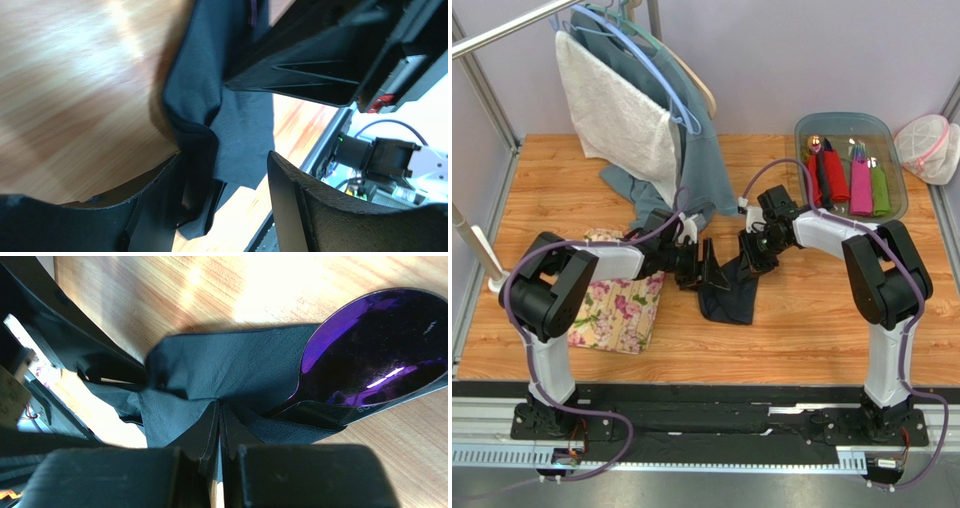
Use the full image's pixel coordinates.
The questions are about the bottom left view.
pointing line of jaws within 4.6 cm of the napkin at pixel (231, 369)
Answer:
Yes.
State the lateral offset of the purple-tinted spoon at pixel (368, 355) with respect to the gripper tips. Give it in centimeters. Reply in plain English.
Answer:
Should be 5.6 cm to the right.
